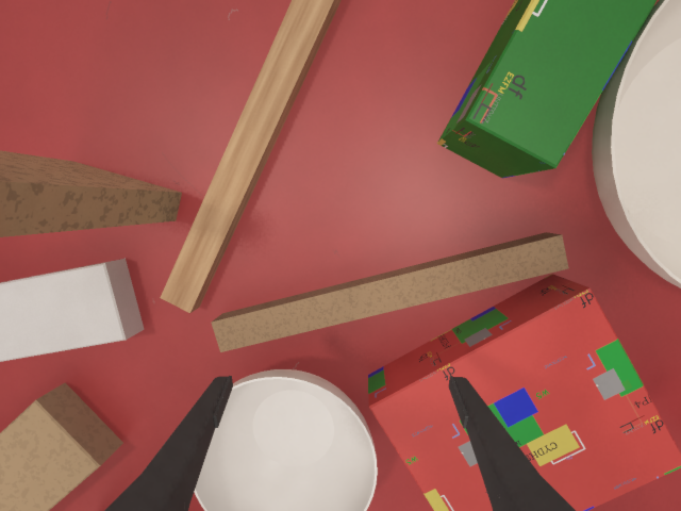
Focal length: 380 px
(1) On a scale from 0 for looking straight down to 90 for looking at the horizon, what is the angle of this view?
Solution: 8 deg
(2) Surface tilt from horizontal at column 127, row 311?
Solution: 90 deg
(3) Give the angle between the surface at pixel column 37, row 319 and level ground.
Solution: 0 deg
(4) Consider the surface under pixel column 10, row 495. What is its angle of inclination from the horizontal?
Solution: 0 deg
